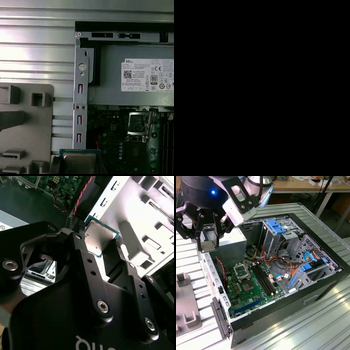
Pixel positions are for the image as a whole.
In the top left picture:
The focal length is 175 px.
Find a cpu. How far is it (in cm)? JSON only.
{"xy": [79, 169], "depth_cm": 15.8}
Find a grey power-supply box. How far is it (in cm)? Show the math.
Location: (141, 75)
Edges: (140, 105), (141, 45)
Apparent span = sqrt((141 - 140)^2 + (105 - 45)^2) = 60 px
True span: about 7.7 cm
Depth = focal length * true span / apparent span = 175 * 7.7 / 60 = 22.5 cm
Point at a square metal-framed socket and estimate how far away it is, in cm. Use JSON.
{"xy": [140, 123], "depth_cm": 36.4}
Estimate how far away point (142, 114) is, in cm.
36.2
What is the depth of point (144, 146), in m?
0.36
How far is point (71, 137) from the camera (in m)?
0.38
